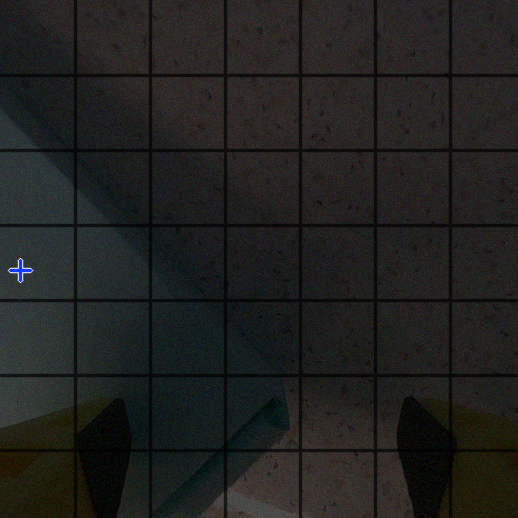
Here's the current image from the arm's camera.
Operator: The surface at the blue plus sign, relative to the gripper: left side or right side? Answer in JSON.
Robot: {"estimate": "left"}
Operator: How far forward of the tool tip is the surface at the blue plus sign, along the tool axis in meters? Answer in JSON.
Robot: {"estimate_m": 0.019}
